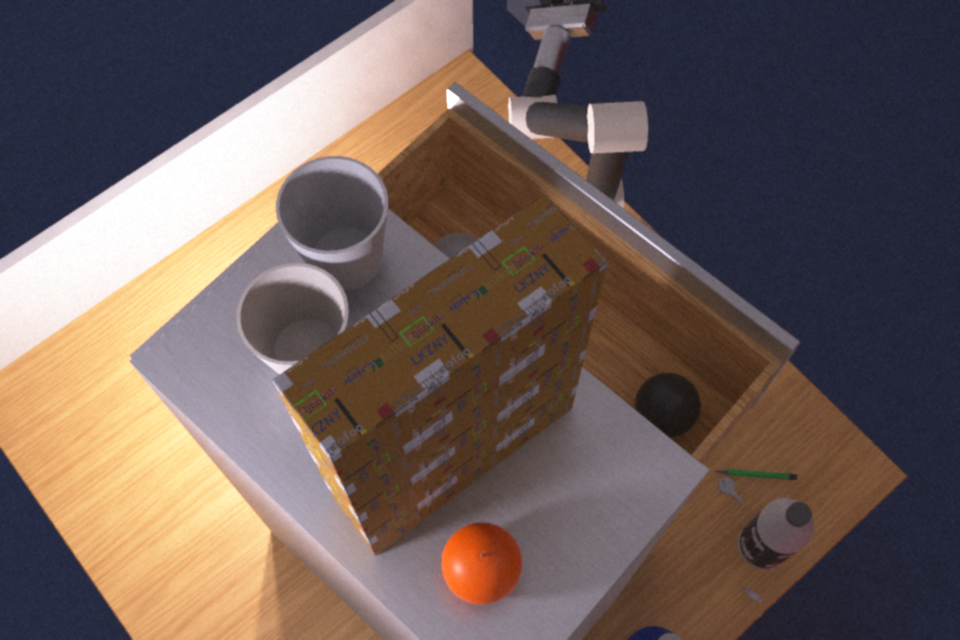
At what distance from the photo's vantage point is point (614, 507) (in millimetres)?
867

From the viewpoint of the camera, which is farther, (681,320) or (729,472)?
(729,472)

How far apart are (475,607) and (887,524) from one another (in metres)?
1.677

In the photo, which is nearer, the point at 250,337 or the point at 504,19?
the point at 250,337

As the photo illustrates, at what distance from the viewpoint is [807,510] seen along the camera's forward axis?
52.96 inches

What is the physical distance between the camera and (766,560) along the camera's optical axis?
145.7 centimetres

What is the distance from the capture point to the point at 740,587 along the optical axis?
1.498m

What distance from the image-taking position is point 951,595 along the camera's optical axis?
2197 millimetres

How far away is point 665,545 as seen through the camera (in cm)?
152.8

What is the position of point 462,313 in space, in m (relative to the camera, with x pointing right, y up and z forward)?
(-0.010, 0.004, 0.633)

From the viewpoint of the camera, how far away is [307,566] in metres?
1.505

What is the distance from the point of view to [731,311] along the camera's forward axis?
37.73 inches

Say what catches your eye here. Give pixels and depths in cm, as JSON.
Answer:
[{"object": "key", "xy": [728, 488], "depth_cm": 155.7}, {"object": "cup", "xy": [336, 217], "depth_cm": 95.1}]

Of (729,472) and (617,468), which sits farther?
(729,472)

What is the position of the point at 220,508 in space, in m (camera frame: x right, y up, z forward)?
(-0.377, -0.274, 1.550)

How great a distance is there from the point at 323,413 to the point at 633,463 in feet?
1.164

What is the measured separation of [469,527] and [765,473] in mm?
861

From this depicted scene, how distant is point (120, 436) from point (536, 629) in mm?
963
